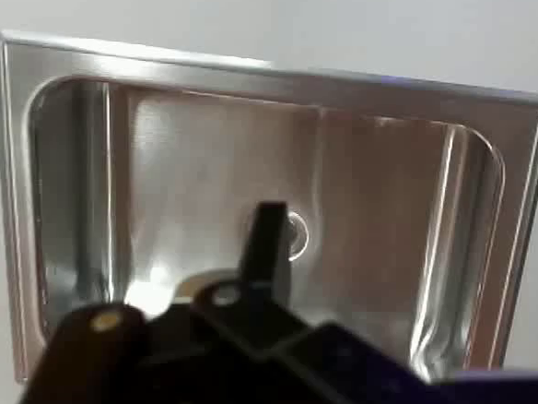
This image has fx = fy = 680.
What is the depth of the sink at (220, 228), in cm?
61.9
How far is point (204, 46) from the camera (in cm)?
56.8
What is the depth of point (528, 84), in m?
0.549
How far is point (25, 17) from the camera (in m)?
0.576
